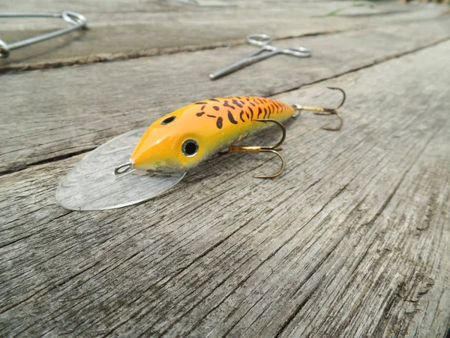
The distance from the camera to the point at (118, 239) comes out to 14.6 centimeters.
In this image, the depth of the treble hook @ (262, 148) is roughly 19.0 centimeters.
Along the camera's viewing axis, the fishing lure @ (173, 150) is 16.1 centimeters out.
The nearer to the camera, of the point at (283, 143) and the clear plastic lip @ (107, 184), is the clear plastic lip @ (107, 184).
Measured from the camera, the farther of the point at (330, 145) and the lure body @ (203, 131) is the point at (330, 145).
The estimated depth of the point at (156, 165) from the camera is 16.3 centimeters.
